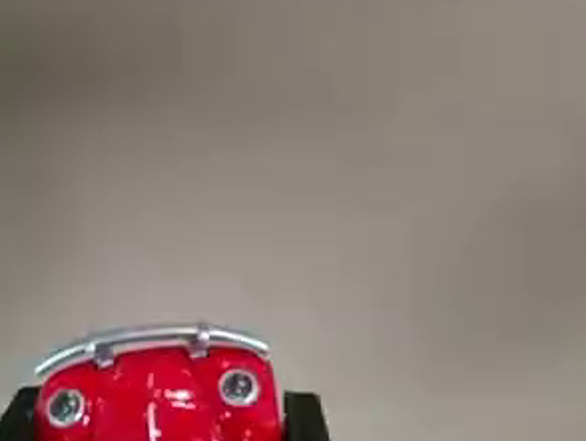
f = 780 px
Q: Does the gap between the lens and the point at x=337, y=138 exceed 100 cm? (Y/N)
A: N.
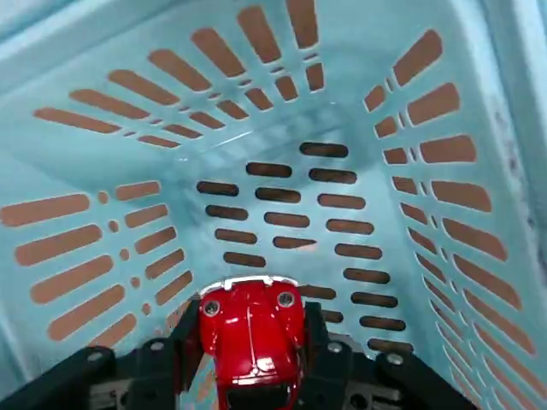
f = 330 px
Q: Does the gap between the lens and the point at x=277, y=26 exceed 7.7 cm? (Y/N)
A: Y.
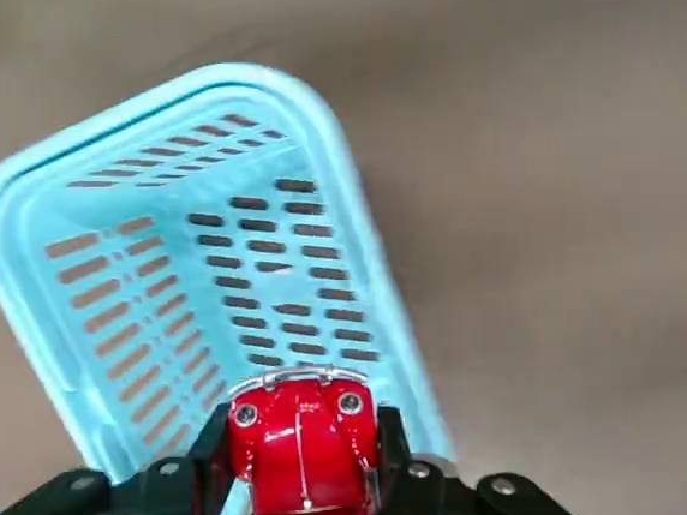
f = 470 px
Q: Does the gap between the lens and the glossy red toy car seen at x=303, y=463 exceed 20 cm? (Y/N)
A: N.
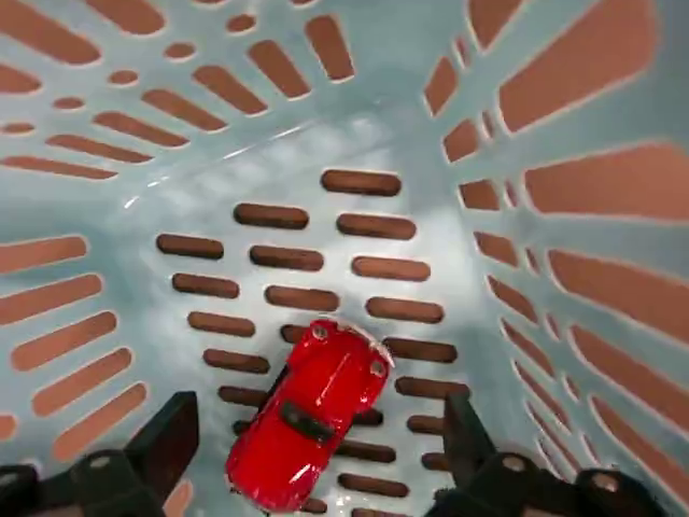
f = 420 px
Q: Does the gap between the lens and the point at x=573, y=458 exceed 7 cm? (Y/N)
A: Y.
